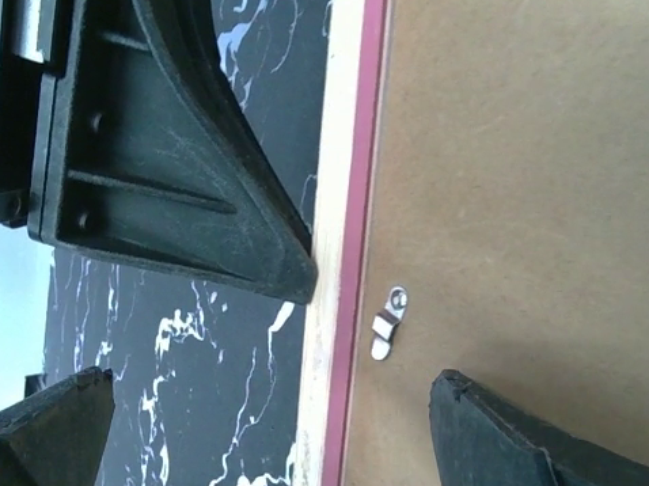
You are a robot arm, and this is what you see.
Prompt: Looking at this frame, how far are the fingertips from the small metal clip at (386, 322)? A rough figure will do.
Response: 43 mm in a straight line.

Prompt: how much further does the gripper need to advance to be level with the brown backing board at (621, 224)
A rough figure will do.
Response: Around 6 mm to go.

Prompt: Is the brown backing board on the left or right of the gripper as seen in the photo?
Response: The brown backing board? right.

